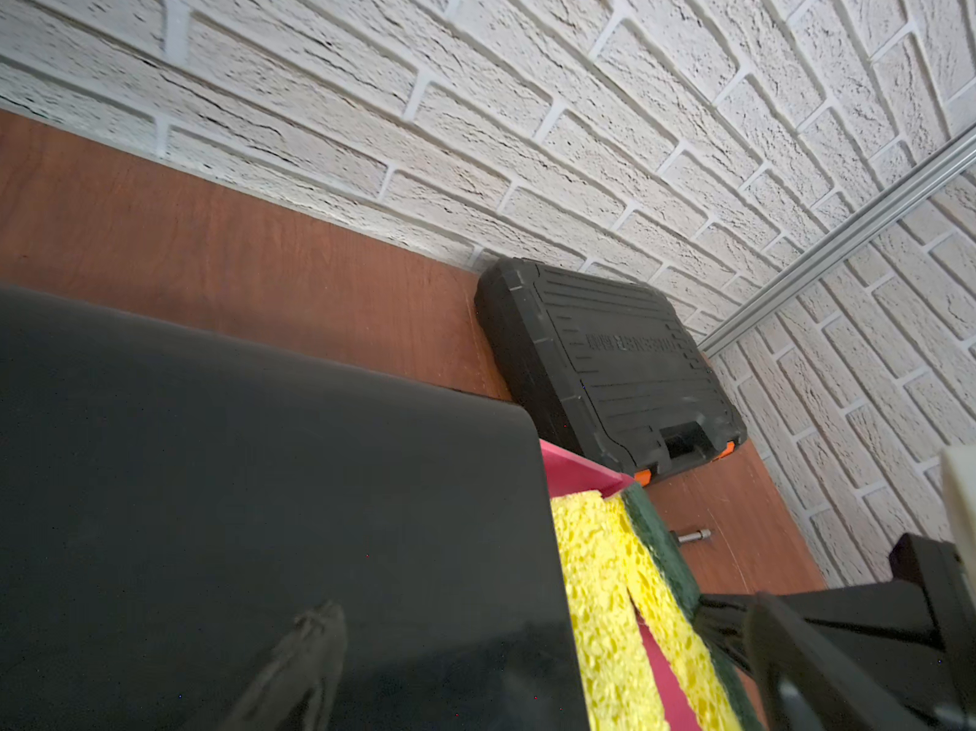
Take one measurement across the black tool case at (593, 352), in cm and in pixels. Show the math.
Actual size ≈ 27.1 cm
Edges: (536, 262), (670, 475)
Apparent size = √((670 - 536)² + (475 - 262)²) = 252 px
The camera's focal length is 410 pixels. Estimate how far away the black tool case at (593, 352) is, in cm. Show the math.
Depth = focal length · actual size / apparent size = 410 · 27.1 / 252 = 44.1 cm
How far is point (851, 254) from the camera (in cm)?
73.6
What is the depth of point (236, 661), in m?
0.098
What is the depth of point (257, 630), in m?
0.103
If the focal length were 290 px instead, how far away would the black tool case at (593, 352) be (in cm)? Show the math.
Depth = focal length · actual size / apparent size = 290 · 27.1 / 252 = 31.2 cm
